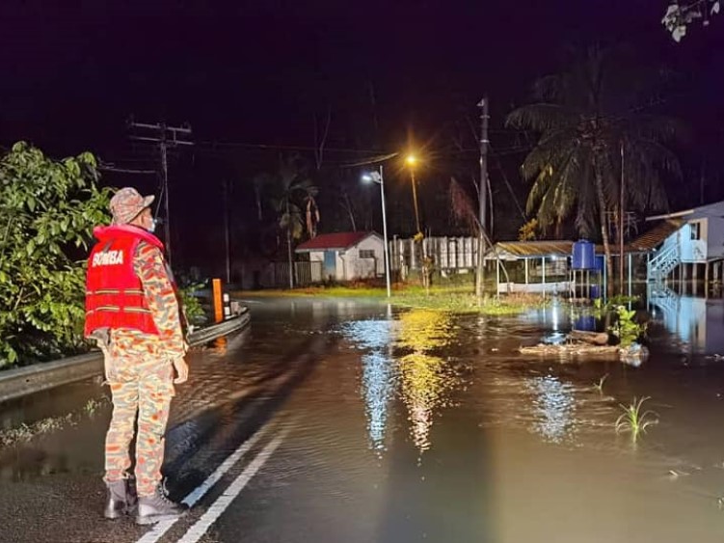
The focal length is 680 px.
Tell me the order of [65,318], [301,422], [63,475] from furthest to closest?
[65,318]
[301,422]
[63,475]

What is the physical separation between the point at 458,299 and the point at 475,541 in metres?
21.2

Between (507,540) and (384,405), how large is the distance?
391cm

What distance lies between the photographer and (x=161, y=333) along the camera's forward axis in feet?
14.4

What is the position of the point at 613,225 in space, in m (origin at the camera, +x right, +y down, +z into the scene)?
(14.13, -2.60, 37.53)

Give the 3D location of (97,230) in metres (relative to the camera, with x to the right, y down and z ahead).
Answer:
(-1.70, -0.27, 4.50)

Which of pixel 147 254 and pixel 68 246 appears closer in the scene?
pixel 147 254

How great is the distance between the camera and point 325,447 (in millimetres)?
6297

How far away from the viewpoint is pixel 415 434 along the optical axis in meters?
6.66

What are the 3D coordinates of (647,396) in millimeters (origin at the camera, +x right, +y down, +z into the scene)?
(3493, 1535, 8155)

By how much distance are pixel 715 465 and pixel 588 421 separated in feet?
5.20

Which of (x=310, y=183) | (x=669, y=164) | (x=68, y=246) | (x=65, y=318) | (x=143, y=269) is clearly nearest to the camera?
(x=143, y=269)

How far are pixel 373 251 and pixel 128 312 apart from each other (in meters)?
36.9

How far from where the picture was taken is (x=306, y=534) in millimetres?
4322

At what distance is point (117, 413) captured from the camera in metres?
4.56

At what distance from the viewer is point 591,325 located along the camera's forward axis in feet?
53.5

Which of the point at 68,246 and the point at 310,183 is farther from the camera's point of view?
the point at 310,183

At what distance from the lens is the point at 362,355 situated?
40.1ft

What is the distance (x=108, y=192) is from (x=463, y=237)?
32676 millimetres

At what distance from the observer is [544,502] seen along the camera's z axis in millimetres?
4770

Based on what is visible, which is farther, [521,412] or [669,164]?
[669,164]

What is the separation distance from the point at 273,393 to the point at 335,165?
1711 inches

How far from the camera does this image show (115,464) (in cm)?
458
